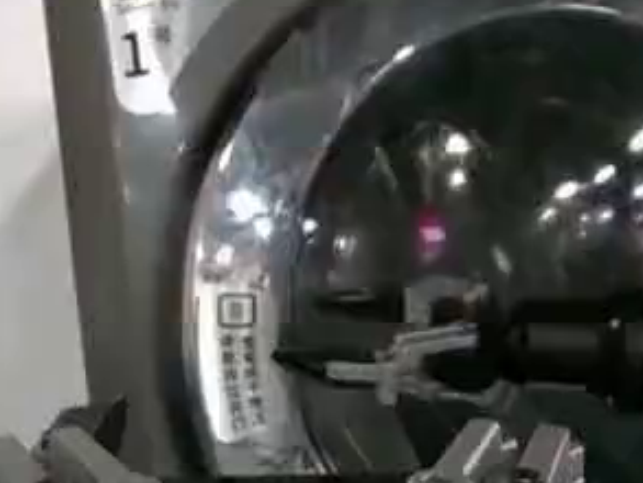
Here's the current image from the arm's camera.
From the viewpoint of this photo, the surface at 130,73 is 46 cm away.
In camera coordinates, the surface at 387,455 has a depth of 51 cm.
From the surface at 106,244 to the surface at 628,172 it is 38 cm.
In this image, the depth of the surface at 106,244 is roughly 47 cm.
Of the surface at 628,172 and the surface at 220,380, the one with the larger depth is the surface at 628,172.
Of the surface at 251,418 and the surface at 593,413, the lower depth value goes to the surface at 251,418.
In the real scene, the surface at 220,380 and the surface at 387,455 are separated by 13 cm, point to point.
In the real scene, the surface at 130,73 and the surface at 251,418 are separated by 24 cm, point to point.
